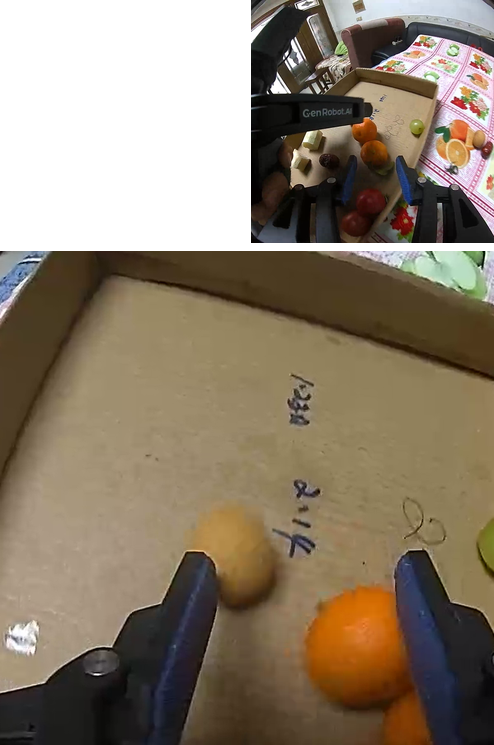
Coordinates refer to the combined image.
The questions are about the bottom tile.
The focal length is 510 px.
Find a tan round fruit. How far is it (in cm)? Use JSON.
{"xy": [236, 552], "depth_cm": 14.3}
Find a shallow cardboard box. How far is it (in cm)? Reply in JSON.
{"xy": [314, 279], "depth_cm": 20.0}
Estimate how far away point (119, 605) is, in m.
0.142
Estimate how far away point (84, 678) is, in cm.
7.1
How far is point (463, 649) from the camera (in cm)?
8.1
